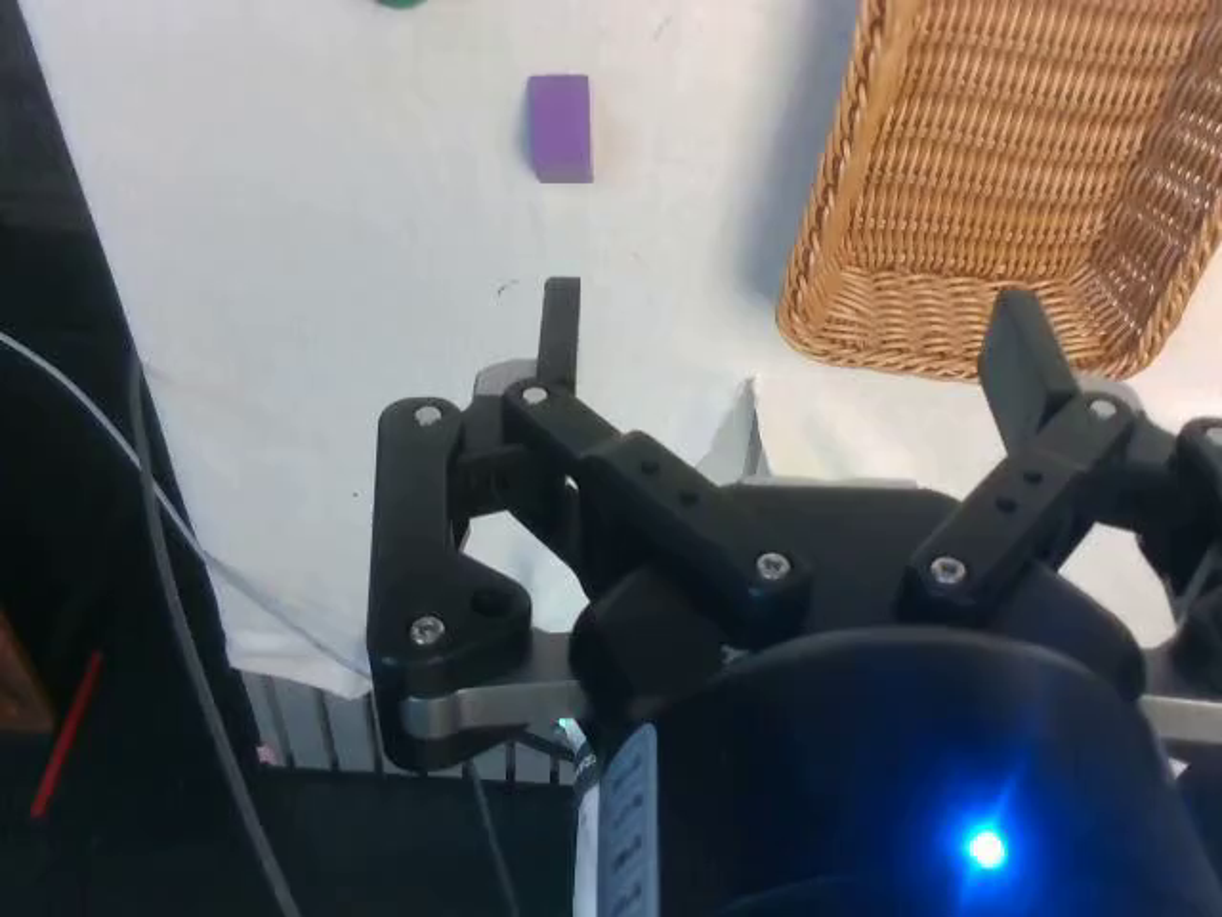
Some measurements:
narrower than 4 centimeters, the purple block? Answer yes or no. Yes
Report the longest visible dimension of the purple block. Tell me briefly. Probably 4.9 centimeters.
